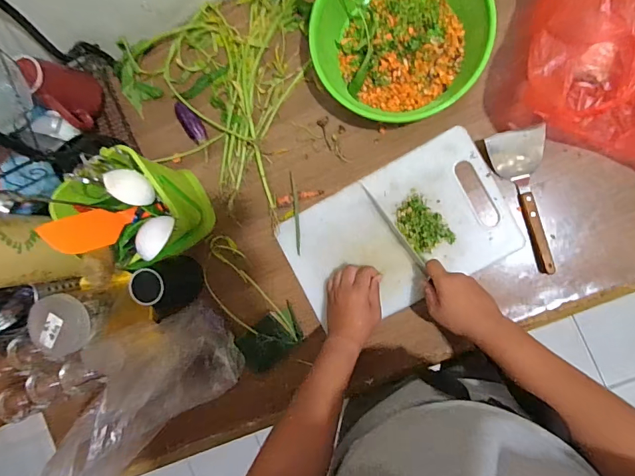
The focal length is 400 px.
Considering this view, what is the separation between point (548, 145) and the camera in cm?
62.9

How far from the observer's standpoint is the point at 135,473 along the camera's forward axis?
0.635m

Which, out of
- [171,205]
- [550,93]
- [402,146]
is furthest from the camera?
[402,146]

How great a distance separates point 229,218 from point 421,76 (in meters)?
0.404

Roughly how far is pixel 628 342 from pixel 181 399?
145.6cm

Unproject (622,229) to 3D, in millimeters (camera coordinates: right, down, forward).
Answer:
(485, -13, 619)

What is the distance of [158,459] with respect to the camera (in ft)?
2.168

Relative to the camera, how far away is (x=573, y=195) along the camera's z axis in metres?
0.629

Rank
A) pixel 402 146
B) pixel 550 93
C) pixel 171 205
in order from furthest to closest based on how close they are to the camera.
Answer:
pixel 402 146, pixel 171 205, pixel 550 93

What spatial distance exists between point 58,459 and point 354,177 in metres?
0.589

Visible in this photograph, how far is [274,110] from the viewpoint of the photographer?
27.96 inches

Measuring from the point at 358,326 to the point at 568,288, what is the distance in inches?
13.52

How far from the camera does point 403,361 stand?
68.5 centimetres

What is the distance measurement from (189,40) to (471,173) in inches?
21.63

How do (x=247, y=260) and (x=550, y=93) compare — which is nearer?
(x=550, y=93)

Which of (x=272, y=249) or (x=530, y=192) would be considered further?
(x=272, y=249)

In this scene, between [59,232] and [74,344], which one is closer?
[59,232]

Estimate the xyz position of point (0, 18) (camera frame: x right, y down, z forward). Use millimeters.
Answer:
(-471, -328, 617)

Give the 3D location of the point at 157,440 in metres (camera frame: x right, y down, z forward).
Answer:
(-0.255, 0.325, 0.653)

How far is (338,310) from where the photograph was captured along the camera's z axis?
2.029 feet

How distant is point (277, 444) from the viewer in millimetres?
455

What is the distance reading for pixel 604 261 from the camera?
62.4 centimetres

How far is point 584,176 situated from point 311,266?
0.469 m
